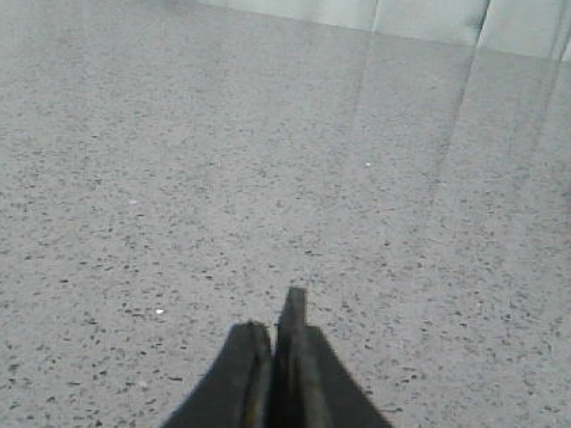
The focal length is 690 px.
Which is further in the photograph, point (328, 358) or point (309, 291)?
point (309, 291)

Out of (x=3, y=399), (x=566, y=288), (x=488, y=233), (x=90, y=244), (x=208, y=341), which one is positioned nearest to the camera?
(x=3, y=399)

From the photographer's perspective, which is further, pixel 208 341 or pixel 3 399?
pixel 208 341

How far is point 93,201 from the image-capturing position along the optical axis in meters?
0.32

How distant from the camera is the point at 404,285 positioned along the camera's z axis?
290 mm

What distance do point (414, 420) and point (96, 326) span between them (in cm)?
11.0

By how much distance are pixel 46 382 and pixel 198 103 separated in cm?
28.3

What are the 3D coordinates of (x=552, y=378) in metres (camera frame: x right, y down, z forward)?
(0.095, 0.059, 0.247)

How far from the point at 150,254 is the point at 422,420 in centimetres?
12.8

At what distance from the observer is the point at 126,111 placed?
428mm

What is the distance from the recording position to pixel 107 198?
1.052ft

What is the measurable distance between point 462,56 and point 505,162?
0.975ft

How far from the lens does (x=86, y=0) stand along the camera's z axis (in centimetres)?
69.3

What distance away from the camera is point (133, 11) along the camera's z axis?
67.9cm

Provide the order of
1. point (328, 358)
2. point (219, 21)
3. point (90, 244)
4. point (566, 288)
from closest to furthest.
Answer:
point (328, 358) < point (90, 244) < point (566, 288) < point (219, 21)

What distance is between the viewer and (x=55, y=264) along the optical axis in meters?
0.27

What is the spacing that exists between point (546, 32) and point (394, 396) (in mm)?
629

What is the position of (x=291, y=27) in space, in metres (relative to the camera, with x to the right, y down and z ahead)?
(0.006, -0.195, 0.723)

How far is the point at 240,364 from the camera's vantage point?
0.337ft

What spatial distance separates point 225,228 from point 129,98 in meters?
0.18

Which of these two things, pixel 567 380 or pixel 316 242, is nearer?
pixel 567 380

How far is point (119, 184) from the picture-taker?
33.6 centimetres

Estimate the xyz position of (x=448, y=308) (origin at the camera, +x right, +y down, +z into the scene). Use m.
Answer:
(0.066, 0.038, 0.279)
